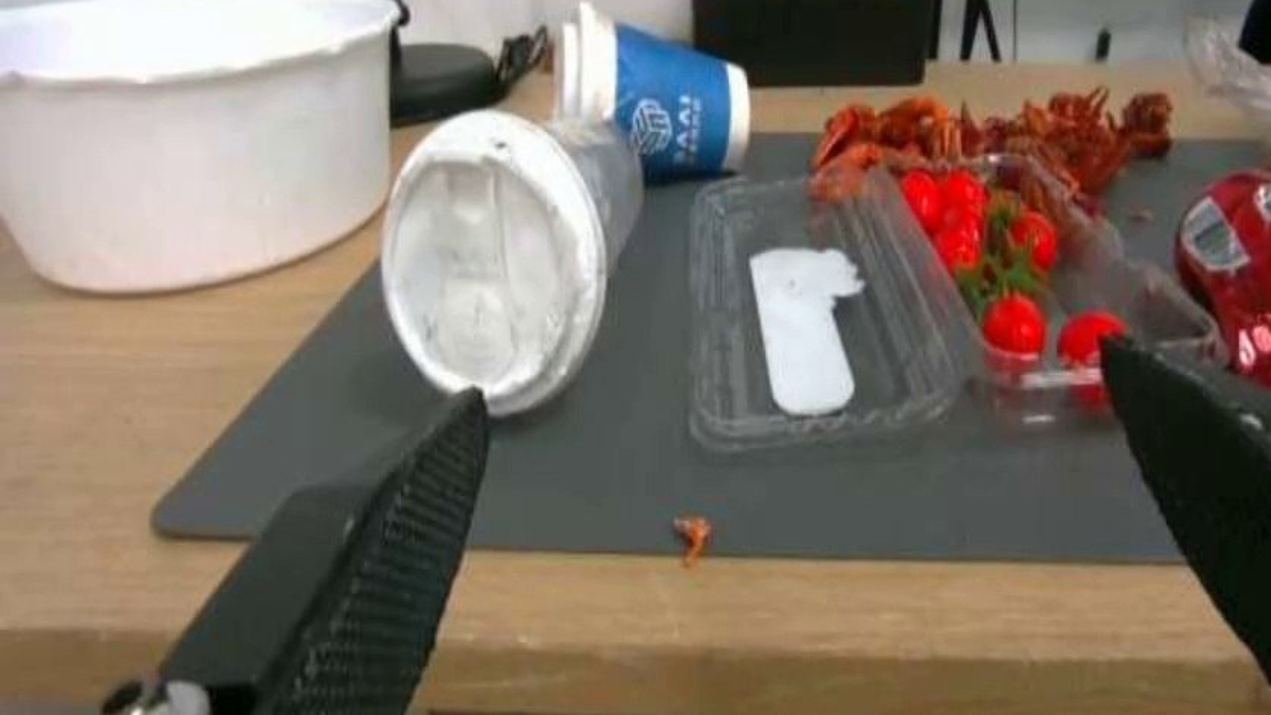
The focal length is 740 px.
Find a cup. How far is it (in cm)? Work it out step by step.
Location: (514, 213)
Endpoints: (388, 210), (605, 288)
Size in the image = sqrt((605 - 388)^2 + (288 - 210)^2) = 231 px
Actual size: about 8.4 cm
Distance = focal length * actual size / size in the image = 740 * 8.4 / 231 = 26.9 cm
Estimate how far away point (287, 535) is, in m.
0.081
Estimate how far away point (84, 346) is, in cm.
34.7
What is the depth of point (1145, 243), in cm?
43.5
